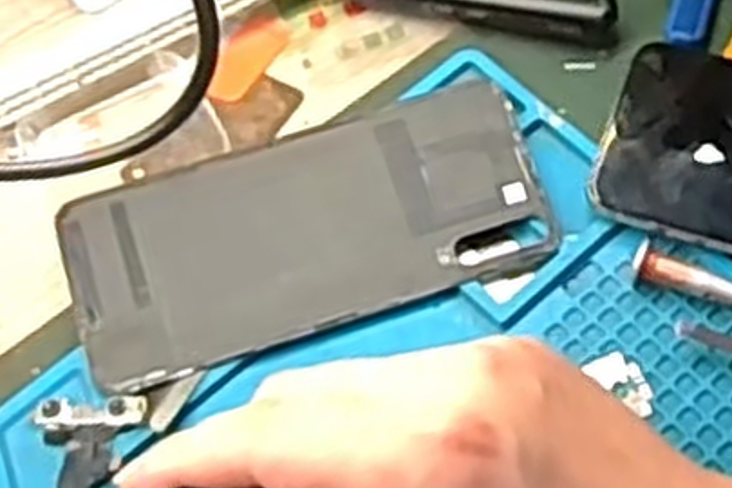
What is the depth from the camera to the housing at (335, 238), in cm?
41.6
